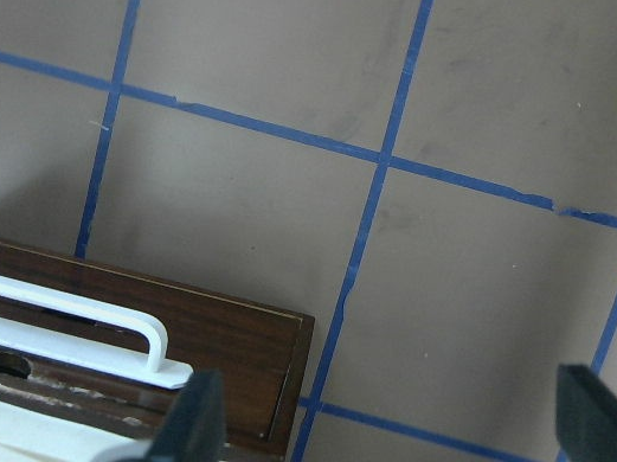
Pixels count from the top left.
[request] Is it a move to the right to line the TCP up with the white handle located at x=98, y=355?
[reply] no
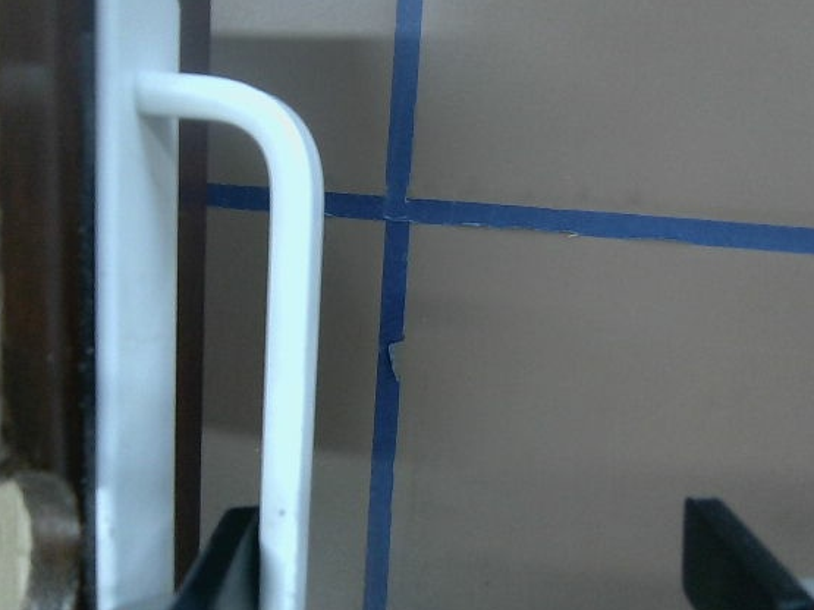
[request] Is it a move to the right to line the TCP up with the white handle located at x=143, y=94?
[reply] no
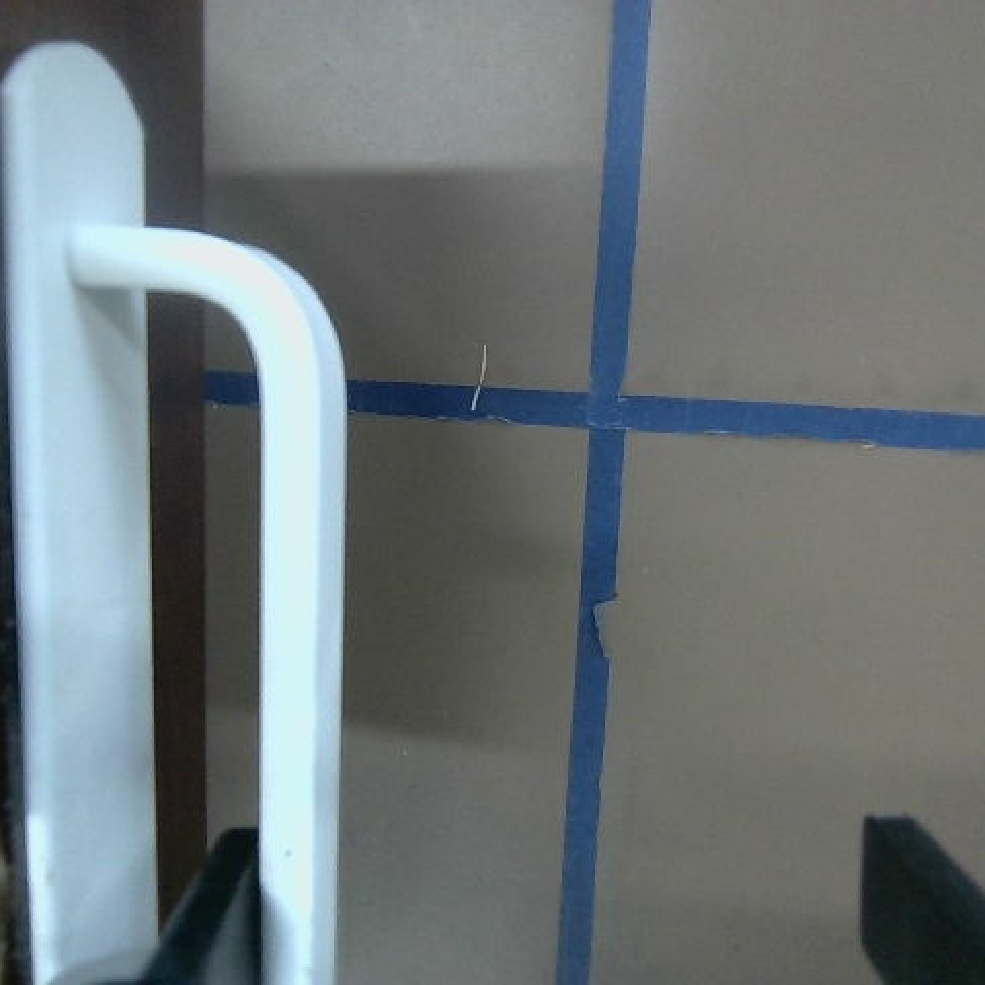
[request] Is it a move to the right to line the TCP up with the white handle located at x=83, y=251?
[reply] no
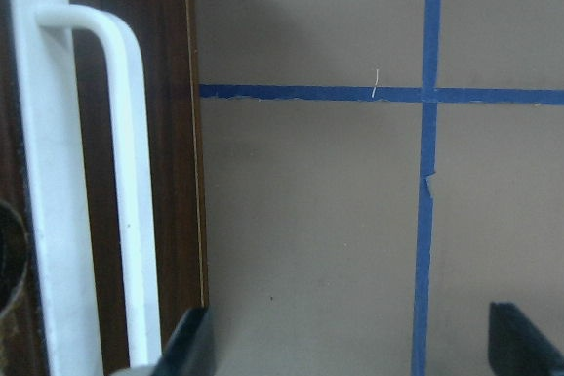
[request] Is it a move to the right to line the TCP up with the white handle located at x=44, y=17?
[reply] no
